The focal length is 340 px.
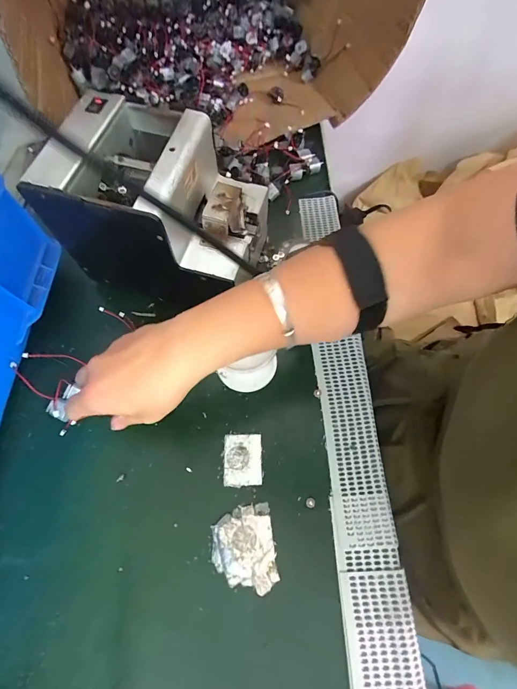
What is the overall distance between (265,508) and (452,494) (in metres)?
0.159

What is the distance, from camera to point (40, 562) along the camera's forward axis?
0.969 feet

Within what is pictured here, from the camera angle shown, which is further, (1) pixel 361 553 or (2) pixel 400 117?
(2) pixel 400 117

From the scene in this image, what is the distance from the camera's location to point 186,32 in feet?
1.559

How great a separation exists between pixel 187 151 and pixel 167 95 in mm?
312

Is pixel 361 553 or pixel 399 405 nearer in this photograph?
pixel 361 553

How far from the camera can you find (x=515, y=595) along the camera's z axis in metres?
0.170

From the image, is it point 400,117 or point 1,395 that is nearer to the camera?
point 1,395

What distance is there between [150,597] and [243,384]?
0.203 meters

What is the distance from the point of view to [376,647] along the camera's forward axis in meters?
0.267

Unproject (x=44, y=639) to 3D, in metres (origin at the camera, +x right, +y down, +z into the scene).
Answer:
(-0.173, 0.238, 0.274)

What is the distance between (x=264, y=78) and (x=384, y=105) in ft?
0.896

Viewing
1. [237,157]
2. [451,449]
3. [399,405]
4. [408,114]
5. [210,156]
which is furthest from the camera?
[408,114]

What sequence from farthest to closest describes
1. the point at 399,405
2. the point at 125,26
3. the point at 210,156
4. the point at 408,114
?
the point at 408,114, the point at 125,26, the point at 399,405, the point at 210,156

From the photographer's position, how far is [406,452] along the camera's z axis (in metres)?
0.339

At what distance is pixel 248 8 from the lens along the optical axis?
51.0 cm

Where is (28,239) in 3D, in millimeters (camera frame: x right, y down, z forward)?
(-235, -107, 346)

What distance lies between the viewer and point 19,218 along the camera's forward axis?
0.335 m

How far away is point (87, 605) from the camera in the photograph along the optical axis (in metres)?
0.285

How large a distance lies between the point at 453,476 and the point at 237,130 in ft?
1.652

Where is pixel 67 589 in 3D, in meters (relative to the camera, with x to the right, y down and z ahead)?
(-0.163, 0.209, 0.290)

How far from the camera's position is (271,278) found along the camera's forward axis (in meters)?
0.234

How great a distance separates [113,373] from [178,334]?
5.3 cm
